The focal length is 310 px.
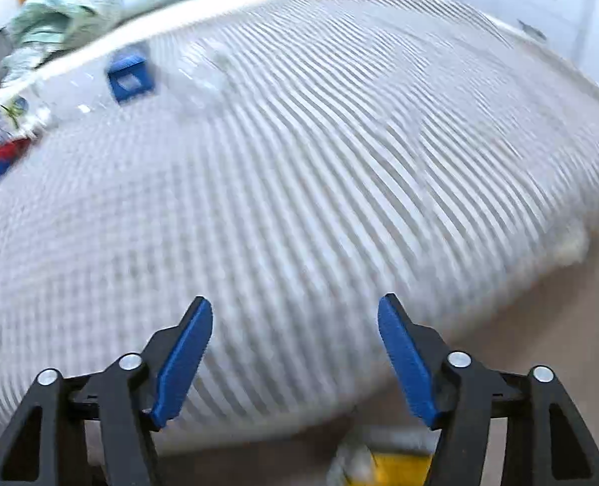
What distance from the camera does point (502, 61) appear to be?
35.0 cm

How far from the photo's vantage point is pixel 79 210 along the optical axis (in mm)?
212

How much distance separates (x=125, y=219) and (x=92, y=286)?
58 mm

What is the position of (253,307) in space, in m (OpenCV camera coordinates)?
(-0.025, 0.036, 0.166)

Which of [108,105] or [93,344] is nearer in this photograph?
[93,344]

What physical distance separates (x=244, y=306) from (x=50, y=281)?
0.155 m

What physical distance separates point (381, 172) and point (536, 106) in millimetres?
269

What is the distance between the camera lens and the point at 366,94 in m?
0.286

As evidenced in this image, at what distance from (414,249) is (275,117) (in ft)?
0.576

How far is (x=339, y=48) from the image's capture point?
0.373m

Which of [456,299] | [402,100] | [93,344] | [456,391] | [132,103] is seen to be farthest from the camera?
[132,103]

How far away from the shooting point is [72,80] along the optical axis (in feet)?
1.479

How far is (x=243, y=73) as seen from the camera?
34.1 cm

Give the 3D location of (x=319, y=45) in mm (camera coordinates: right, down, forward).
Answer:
(30, -287, 383)

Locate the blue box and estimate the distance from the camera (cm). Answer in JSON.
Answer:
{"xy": [129, 77], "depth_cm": 33.2}

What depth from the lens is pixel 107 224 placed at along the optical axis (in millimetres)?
202

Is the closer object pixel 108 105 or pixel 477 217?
pixel 477 217

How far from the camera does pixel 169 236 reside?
7.62 inches
